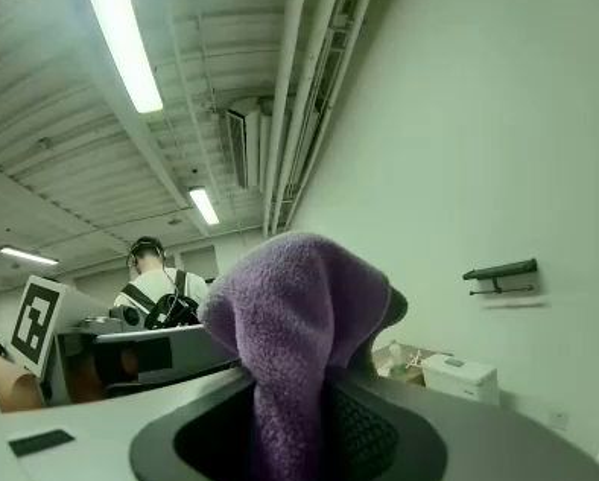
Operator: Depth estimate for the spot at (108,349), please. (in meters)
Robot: 0.102
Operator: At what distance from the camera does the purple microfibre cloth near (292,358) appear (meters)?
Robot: 0.081
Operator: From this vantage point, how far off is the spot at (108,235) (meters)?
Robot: 3.135
